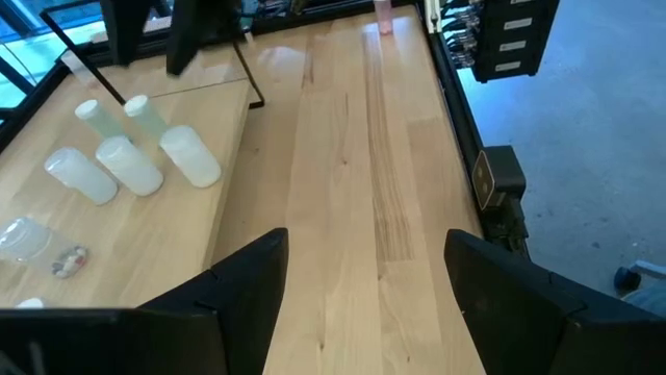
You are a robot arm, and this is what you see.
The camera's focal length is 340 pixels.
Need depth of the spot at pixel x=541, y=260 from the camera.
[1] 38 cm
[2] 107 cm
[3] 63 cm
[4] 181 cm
[2] 107 cm

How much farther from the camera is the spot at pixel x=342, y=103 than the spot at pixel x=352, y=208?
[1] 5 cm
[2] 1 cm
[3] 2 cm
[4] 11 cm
[4] 11 cm

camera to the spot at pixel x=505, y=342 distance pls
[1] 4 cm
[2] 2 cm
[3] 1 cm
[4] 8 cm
[4] 8 cm

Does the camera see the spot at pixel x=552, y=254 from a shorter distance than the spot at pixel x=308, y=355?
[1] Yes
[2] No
[2] No

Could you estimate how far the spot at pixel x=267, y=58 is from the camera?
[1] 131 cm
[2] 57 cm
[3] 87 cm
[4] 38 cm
[2] 57 cm

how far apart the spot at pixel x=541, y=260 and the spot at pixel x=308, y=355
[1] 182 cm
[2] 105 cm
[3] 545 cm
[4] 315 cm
[2] 105 cm

